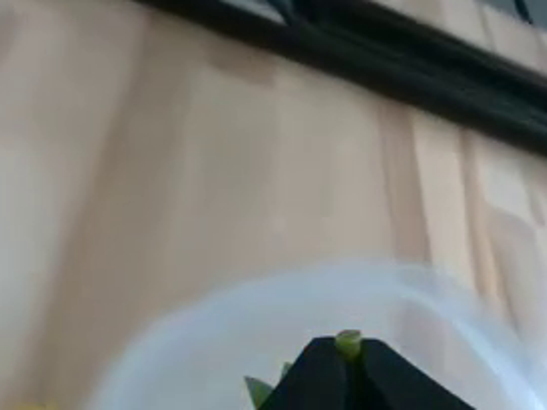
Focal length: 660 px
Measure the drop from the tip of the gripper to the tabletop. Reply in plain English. The tool tip's height over the tabletop is 12.8 cm.
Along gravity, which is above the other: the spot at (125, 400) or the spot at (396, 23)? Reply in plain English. The one that's higher is the spot at (125, 400).
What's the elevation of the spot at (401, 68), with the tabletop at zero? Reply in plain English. Relative to the tabletop, the height of the spot at (401, 68) is 1.6 cm.
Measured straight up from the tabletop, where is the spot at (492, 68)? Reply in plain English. Measured up from the tabletop, the spot at (492, 68) is at 1.8 cm.
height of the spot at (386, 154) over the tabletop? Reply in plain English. Relative to the tabletop, the height of the spot at (386, 154) is 0.0 cm.
